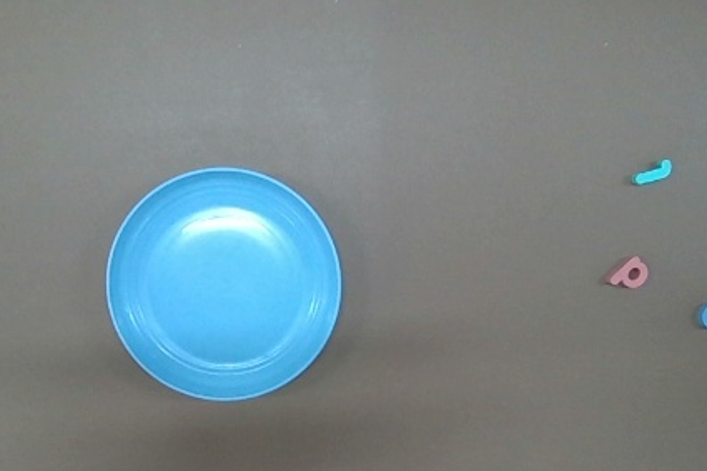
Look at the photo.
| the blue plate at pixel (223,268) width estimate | 196 millimetres. |
